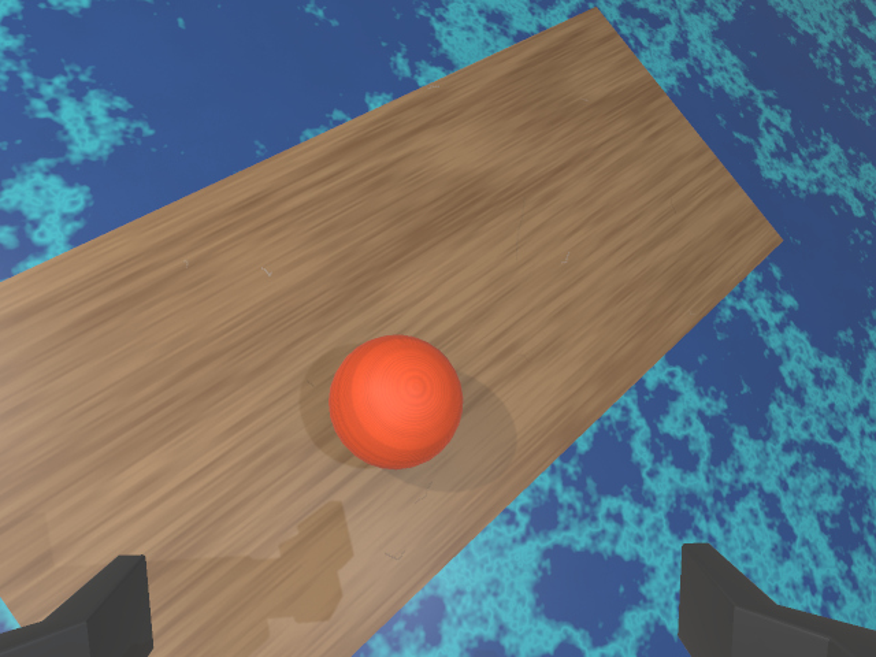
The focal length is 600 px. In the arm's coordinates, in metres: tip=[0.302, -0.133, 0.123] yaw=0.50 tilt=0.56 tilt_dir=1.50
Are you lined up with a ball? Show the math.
Ball: at (396, 401)
Going straight down, the gripper lands at: (315, 562)
Error right in the picture ≈ 0.020 m
Error up in the picture ≈ 0.059 m
Picture right, in the arm's axes = (cos(yaw), sin(yaw)) = (cos(0.50), sin(0.50)) = (0.878, 0.479)
Picture up, in the arm's axes = (-sin(yaw), cos(yaw)) = (-0.479, 0.878)
Move = error right × picture right + error up × picture up = 0.020 × (0.878, 0.479) + 0.059 × (-0.479, 0.878) = (-0.011, 0.061) m
Goal = tip + move = (0.302, -0.133) + (-0.011, 0.061) = (0.291, -0.072) m
Distance to move = √((-0.011)² + 0.061²) = 0.062 m
Lined up (within 0.02 m)? 0.062 ≥ 0.02, so no
